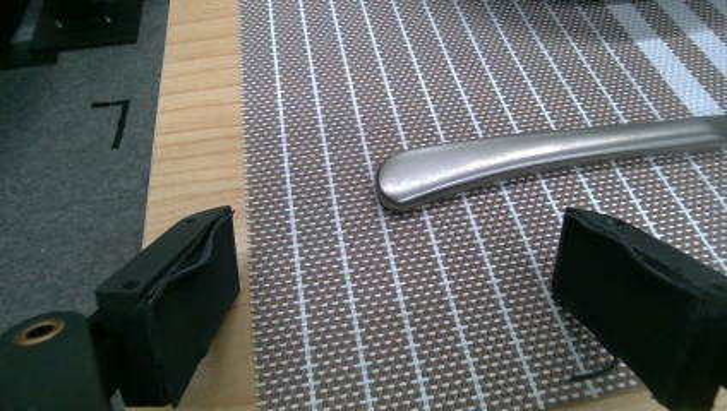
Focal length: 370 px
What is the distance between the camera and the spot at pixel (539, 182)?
approx. 114 mm
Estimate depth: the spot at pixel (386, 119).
approx. 126 mm
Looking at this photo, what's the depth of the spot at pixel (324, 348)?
approx. 91 mm
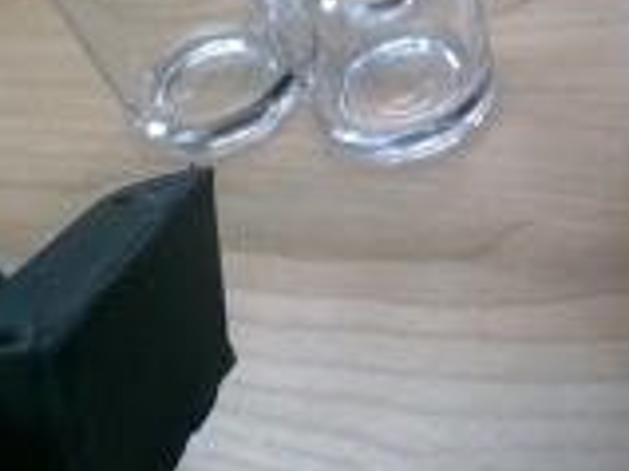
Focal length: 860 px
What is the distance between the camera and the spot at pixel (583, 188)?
approx. 223 mm
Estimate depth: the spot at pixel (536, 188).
approx. 229 mm
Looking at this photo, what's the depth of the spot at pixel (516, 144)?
approx. 240 mm
